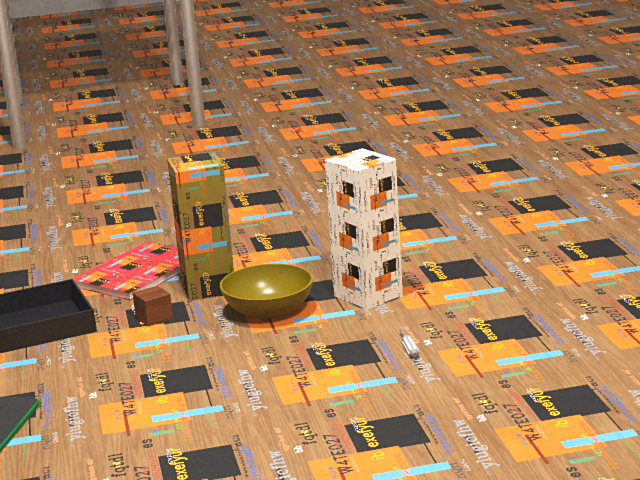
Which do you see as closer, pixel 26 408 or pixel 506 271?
pixel 26 408

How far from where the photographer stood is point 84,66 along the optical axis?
352.3 cm

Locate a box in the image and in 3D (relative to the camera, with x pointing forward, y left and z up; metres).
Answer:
[364,228], at (1.924, -0.063, 0.016)

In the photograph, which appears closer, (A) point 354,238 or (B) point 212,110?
(A) point 354,238

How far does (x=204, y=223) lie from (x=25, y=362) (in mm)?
329

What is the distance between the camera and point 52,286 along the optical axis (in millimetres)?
2053

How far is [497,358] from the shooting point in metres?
1.794

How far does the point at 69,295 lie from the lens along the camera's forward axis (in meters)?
2.068

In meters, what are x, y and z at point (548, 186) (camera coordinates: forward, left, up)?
(2.413, -0.403, 0.094)

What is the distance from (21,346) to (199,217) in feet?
1.030

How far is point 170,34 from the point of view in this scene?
127.14 inches

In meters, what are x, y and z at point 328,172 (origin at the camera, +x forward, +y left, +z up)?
(1.947, -0.012, 0.096)

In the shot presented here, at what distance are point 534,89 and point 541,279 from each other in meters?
1.075

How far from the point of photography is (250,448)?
1.617 metres

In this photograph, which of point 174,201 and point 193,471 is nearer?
point 193,471

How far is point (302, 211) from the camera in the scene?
2378 mm

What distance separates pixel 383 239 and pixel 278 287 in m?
0.185

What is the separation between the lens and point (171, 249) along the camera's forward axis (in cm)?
221.5
